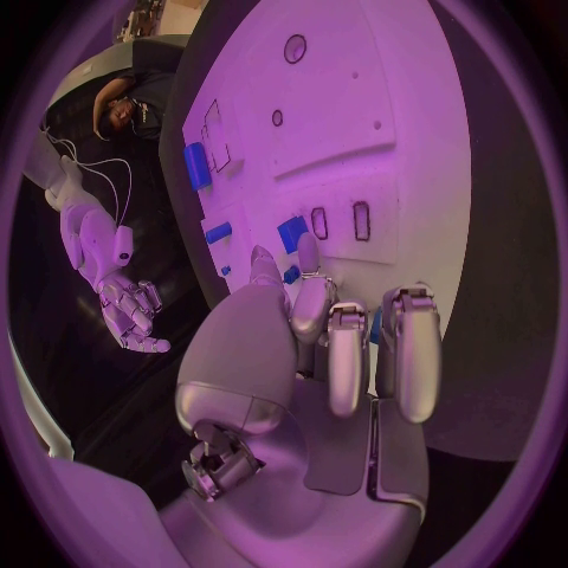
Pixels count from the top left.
Prompt: How much extra distance from the camera does point column 292, row 226 have compared with point column 378, row 160 in centimeters?
Response: Around 4.5 centimeters.

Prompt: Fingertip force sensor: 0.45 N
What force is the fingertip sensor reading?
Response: 0.45 N

Prompt: is point column 211, row 126 more distant from the lens than point column 330, row 218
Response: Yes.

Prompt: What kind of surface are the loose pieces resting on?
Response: They are on a pale, rounded tabletop that looks pinkish-purple in the light.

Prompt: how far away is the blue block seen at column 292, row 232 from the camera in this shot
I need it in centimeters.
Response: Around 13.3 centimeters.

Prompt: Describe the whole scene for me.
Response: A robot hand with metallic fingers reaches over a pale table holding several blue pieces and flat boards with dark-outlined shapes. Another robot hand is off to the left, and a person is visible in the background. The view is round and distorted, with a purple tint.

Prompt: Next: point column 375, row 316 or point column 239, row 268, which is closer to the camera?
Response: Point column 375, row 316.

